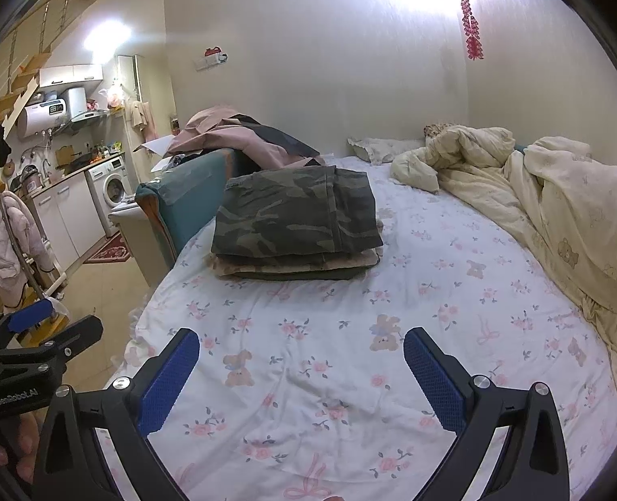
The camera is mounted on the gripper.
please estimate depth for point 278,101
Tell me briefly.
From the viewpoint of this photo, point 278,101 is 1.40 m away.

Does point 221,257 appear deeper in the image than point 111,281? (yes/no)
no

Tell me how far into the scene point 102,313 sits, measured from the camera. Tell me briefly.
From where the picture was taken, point 102,313 is about 1.11 m away.

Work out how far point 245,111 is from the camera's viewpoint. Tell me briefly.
Point 245,111 lies at roughly 1.43 m from the camera.

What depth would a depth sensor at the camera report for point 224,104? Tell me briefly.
Along the camera's viewing axis, point 224,104 is 1.39 m out.

